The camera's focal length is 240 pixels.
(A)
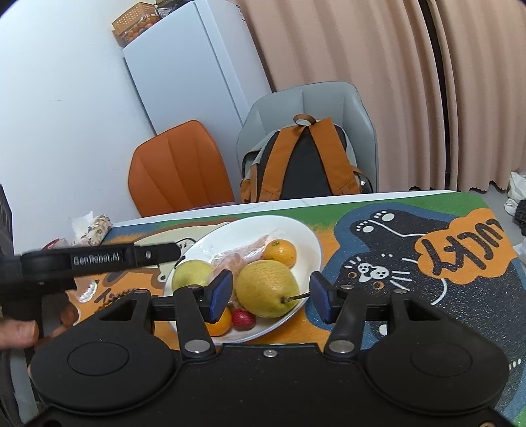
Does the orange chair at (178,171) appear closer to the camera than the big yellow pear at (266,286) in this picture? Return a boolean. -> False
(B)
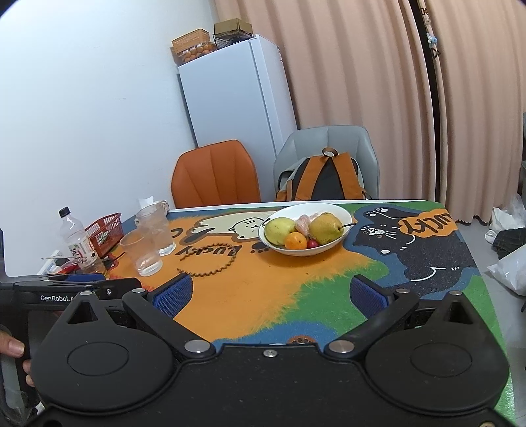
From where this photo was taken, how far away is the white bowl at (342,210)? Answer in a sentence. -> The white bowl at (342,210) is at a depth of 55.0 centimetres.
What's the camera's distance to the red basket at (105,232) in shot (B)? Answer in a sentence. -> Seen from the camera, the red basket at (105,232) in shot (B) lies at a depth of 69.1 centimetres.
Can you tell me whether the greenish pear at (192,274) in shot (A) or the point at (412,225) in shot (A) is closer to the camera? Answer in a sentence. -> Of the two, the greenish pear at (192,274) in shot (A) and the point at (412,225) in shot (A), the one nearest the camera is the greenish pear at (192,274) in shot (A).
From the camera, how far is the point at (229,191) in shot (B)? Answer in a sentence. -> The depth of the point at (229,191) in shot (B) is 134.0 centimetres.
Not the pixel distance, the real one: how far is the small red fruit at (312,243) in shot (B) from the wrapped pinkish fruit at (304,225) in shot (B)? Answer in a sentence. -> Taking depth into account, the small red fruit at (312,243) in shot (B) and the wrapped pinkish fruit at (304,225) in shot (B) are 3.9 centimetres apart.
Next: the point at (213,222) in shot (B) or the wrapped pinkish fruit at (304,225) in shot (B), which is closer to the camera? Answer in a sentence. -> Of the point at (213,222) in shot (B) and the wrapped pinkish fruit at (304,225) in shot (B), nearest the camera position is the wrapped pinkish fruit at (304,225) in shot (B).
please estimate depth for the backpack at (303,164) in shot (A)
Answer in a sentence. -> The distance from the camera to the backpack at (303,164) in shot (A) is 64.8 centimetres.
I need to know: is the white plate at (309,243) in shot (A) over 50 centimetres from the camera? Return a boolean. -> False
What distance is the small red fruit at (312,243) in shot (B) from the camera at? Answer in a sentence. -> The camera is separated from the small red fruit at (312,243) in shot (B) by 47.5 centimetres.
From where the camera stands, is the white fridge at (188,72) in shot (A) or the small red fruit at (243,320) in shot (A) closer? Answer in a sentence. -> Of the two, the white fridge at (188,72) in shot (A) and the small red fruit at (243,320) in shot (A), the one nearest the camera is the small red fruit.
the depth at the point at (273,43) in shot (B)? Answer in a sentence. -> Looking through the camera, the point at (273,43) in shot (B) is about 126.8 centimetres away.
